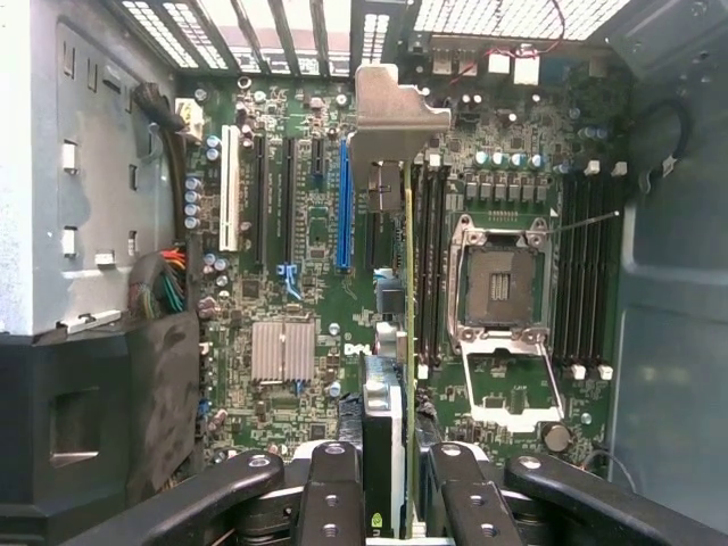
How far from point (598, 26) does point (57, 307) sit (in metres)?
0.331

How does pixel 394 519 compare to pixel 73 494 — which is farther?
pixel 73 494

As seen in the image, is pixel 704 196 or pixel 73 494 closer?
pixel 73 494

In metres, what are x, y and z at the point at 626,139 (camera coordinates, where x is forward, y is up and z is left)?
(0.325, 0.102, -0.193)

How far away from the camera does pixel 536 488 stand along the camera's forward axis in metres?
0.093

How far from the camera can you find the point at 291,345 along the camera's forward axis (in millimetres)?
325

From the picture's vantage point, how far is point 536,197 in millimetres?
327

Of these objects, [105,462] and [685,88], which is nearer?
[105,462]

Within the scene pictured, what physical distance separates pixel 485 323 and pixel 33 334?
270 millimetres

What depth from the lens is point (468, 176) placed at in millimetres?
326

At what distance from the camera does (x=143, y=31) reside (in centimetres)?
25.0

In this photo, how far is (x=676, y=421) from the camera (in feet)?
0.896

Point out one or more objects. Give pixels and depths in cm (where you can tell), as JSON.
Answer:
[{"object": "gpu", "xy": [395, 330]}, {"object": "open CPU socket", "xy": [501, 286], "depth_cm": 33.0}]

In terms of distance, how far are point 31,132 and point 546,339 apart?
0.329 meters

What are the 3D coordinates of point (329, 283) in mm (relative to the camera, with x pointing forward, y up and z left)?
(327, -4, 25)

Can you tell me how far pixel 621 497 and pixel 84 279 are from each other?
22.9 cm

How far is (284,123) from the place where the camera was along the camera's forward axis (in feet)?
1.048

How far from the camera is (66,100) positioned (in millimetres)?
198
